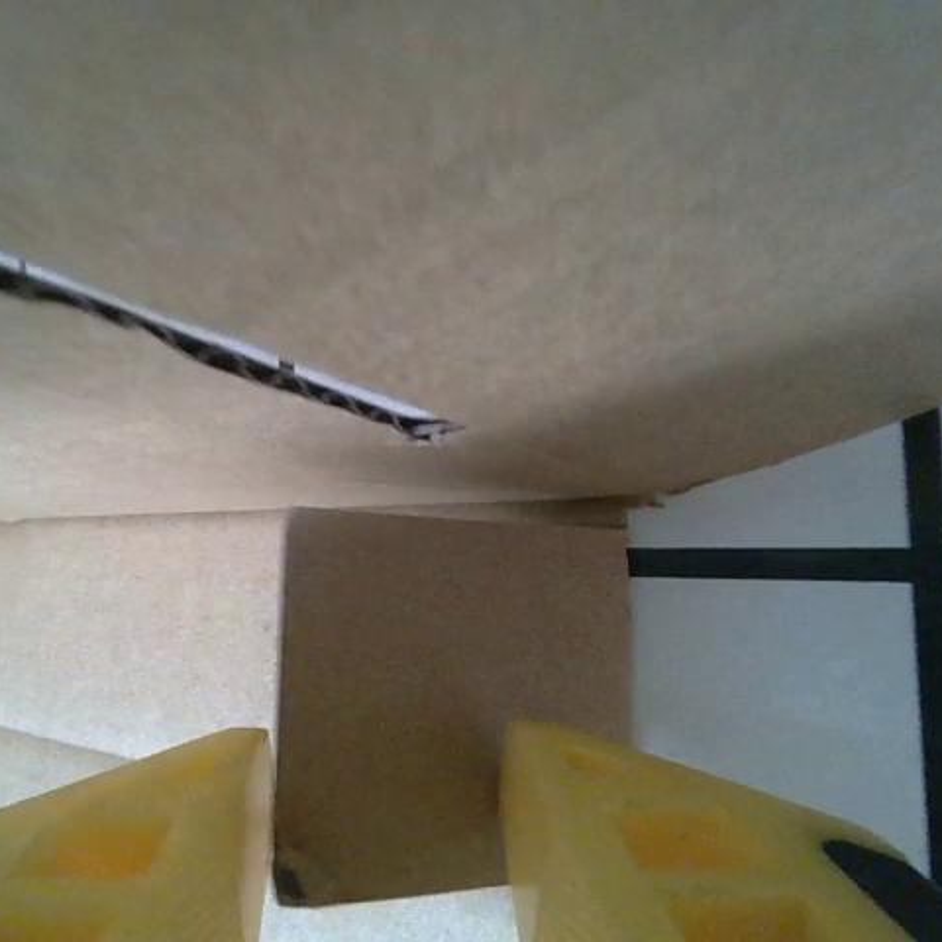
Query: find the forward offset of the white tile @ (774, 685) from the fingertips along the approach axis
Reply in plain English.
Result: The fingertips would draw level with the white tile @ (774, 685) after a forward move of 6 mm.
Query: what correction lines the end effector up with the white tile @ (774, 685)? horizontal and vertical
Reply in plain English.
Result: To face the white tile @ (774, 685) head-on, the hand should translate 48 mm right and 7 mm up.
